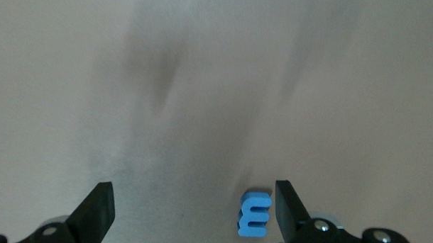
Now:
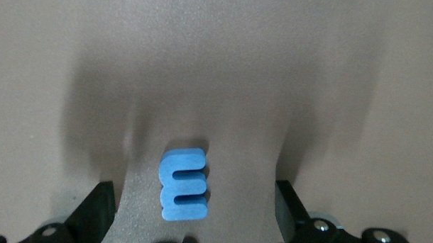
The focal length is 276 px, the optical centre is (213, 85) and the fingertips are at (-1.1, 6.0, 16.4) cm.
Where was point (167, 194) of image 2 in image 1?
[244, 219]
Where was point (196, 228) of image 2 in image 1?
[257, 242]
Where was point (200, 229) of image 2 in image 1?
out of view
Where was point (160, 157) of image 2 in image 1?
[241, 196]
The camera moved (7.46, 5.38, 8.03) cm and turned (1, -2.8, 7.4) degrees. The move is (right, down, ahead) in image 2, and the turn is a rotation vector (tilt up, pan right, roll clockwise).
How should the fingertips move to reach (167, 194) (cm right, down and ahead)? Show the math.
Same point in image 1: (244, 219)
Lens distortion: small
With the camera's turn undone = (244, 219) rotated by (-1, 2.8, -7.4) degrees = (276, 220)
Disparity in x = 276 - 167 = 109 px
Pixels from centre = 276 - 213 = 63 px
Depth = (focal length * move right - pixels from centre * move ahead) / disparity = (276 * 7.46 - 63 * 8.03) / 109 = (2058.96 - 505.89) / 109 = 1553.07 / 109 = 14.2 cm
Right of the camera = (x - centre x) * depth / focal length = (167 - 213) * 14.2 / 276 = -2.4 cm
Down from the camera = (y - centre y) * depth / focal length = (194 - 85) * 14.2 / 276 = 5.6 cm
From the fingertips = (right, down, depth) - fingertips = (-2.4, 5.6, 14.2) - (-1.1, 6.0, 16.4) = (-1.3, -0.4, -2.2) cm
Would the fingertips close on that exact spot? yes
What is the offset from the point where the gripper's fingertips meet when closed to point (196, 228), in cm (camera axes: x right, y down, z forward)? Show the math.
Same point in image 1: (257, 242)
Lens distortion: small
With the camera's turn undone = (257, 242) rotated by (-1, 2.8, -7.4) degrees = (292, 242)
Disparity in x = 292 - 196 = 96 px
Pixels from centre = 292 - 213 = 79 px
Depth = (focal length * move right - pixels from centre * move ahead) / disparity = (276 * 7.46 - 79 * 8.03) / 96 = (2058.96 - 634.37) / 96 = 1424.59 / 96 = 14.8 cm
Right of the camera = (x - centre x) * depth / focal length = (196 - 213) * 14.8 / 276 = -0.9 cm
Down from the camera = (y - centre y) * depth / focal length = (228 - 85) * 14.8 / 276 = 7.7 cm
From the fingertips = (right, down, depth) - fingertips = (-0.9, 7.7, 14.8) - (-1.1, 6.0, 16.4) = (0.2, 1.7, -1.6) cm
Would the fingertips close on that exact spot? maybe
